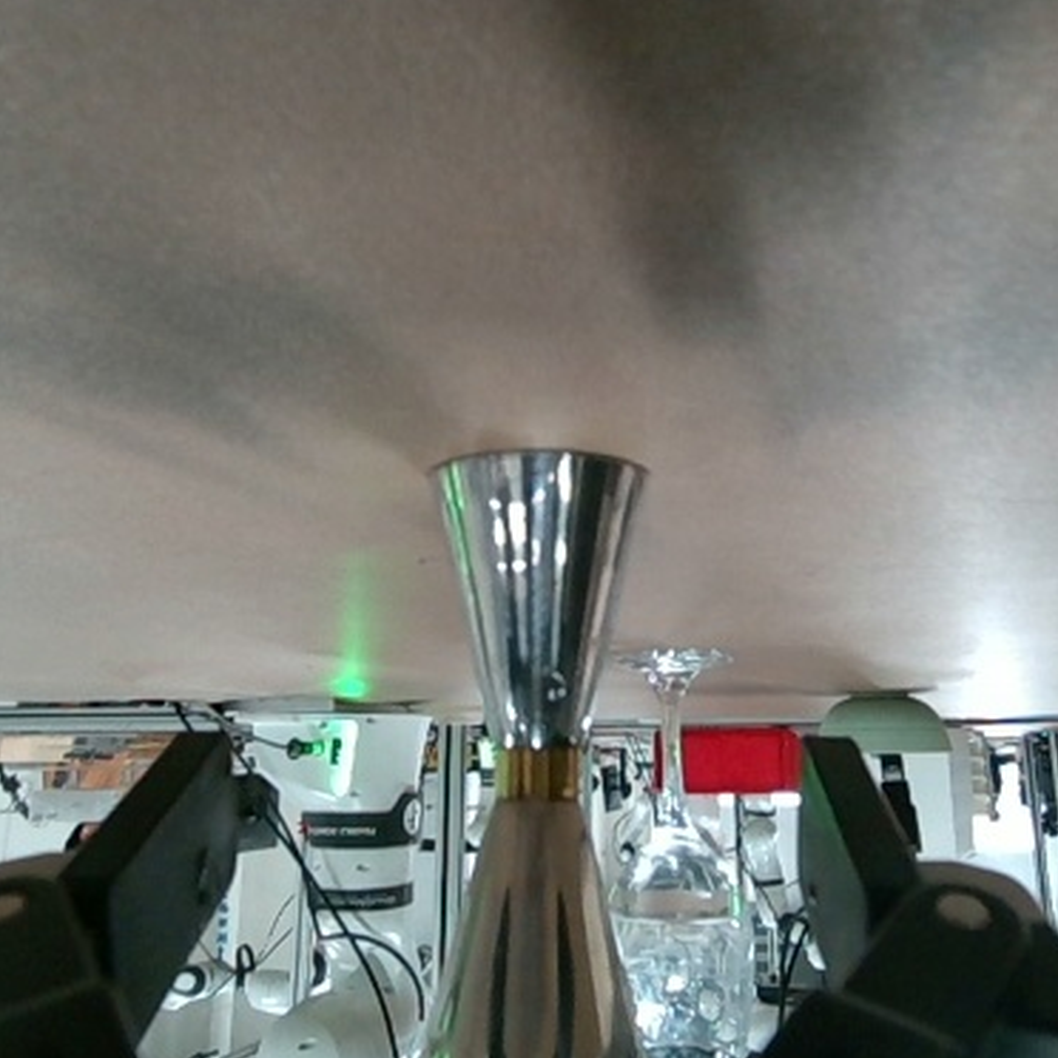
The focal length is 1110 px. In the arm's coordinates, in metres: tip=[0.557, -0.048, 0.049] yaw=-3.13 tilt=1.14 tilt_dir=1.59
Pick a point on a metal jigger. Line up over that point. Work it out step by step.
Metal jigger: at (533, 698)
Spot straight below the gripper: (511, 458)
Offset right in the image ≈ 0.003 m
Offset up in the image ≈ -0.020 m
Image right, in the arm's axes = (cos(yaw), sin(yaw)) = (cos(-3.13), sin(-3.13)) = (-1.000, -0.012)
Image up, in the arm's axes = (-sin(yaw), cos(yaw)) = (0.012, -1.000)
Move = offset right × image right + offset up × image up = 0.003 × (-1.000, -0.012) + (-0.020) × (0.012, -1.000) = (-0.003, 0.020) m
New position = tip + move = (0.557, -0.048) + (-0.003, 0.020) = (0.554, -0.028) m
Distance to move = √((-0.003)² + 0.020²) = 0.02022 m
Lined up before the move (within 0.02 m)? 0.02022 ≥ 0.02, so no
